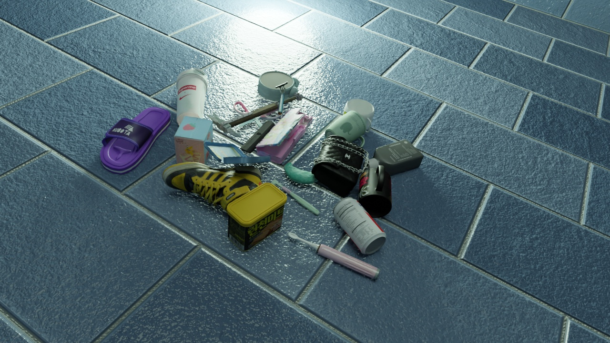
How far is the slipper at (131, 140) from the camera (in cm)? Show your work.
Edges: (155, 107), (107, 170)
Real span parallel to the image plane ≈ 21.1 cm
Span in the image = √((155 − 107)² + (170 − 107)²) = 79 px
Focal length ≈ 440 px
Distance from the camera = focal length × real span ÷ span in the image = 440 × 21.1 ÷ 79 = 117.5 cm
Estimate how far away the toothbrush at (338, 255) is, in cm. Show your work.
Edges: (287, 233), (378, 275)
Real span parallel to the image plane ≈ 22.5 cm
Span in the image = √((378 − 287)² + (275 − 233)²) = 100 px
Distance from the camera = focal length × real span ÷ span in the image = 440 × 22.5 ÷ 100 = 99.0 cm
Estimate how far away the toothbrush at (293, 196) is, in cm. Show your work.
Edges: (272, 180), (319, 214)
Real span parallel to the image plane ≈ 14.7 cm
Span in the image = √((319 − 272)² + (214 − 180)²) = 58 px
Distance from the camera = focal length × real span ÷ span in the image = 440 × 14.7 ÷ 58 = 111.5 cm
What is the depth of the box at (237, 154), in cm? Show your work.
Edges: (209, 152), (269, 157)
Real span parallel to the image plane ≈ 15.2 cm
Span in the image = √((269 − 209)² + (157 − 152)²) = 60 px
Distance from the camera = focal length × real span ÷ span in the image = 440 × 15.2 ÷ 60 = 111.5 cm
